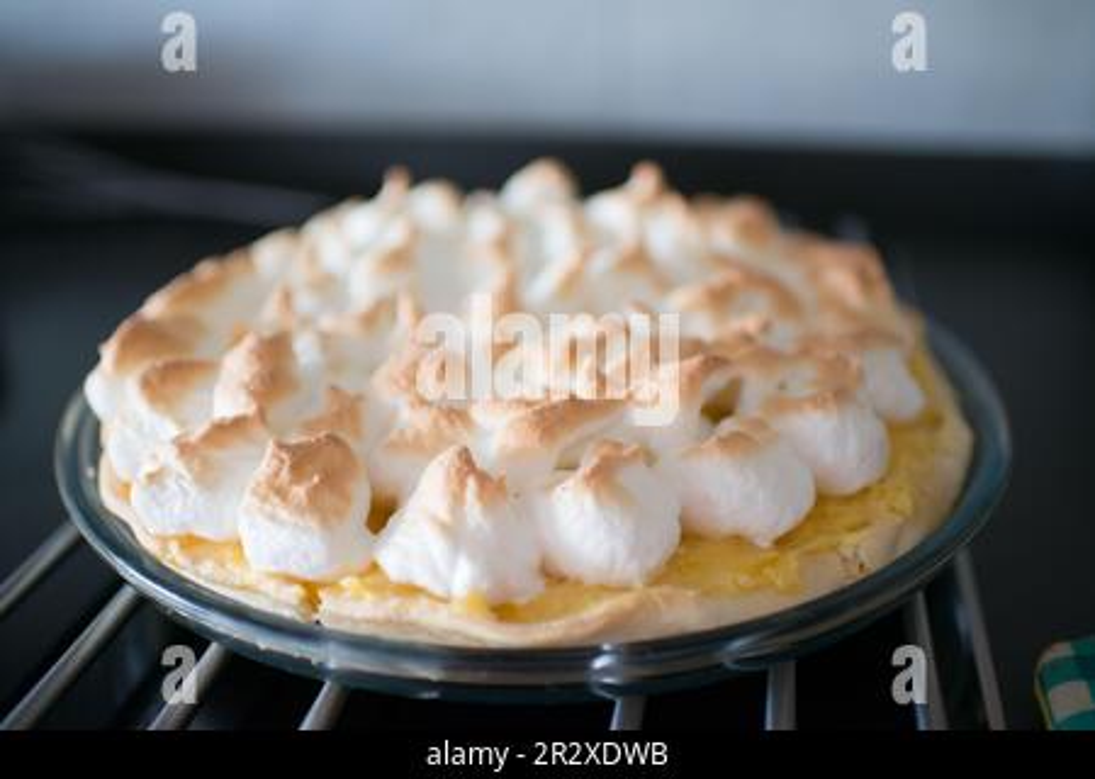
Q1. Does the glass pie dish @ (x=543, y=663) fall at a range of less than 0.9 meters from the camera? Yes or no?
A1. yes

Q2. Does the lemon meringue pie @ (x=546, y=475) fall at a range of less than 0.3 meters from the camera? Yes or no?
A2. no

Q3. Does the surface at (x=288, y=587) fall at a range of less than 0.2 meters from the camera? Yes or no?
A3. no

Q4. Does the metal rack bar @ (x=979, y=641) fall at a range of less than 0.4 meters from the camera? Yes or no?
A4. no

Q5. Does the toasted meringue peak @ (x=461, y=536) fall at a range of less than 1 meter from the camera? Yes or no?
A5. yes

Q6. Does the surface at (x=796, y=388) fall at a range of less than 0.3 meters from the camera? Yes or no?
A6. no

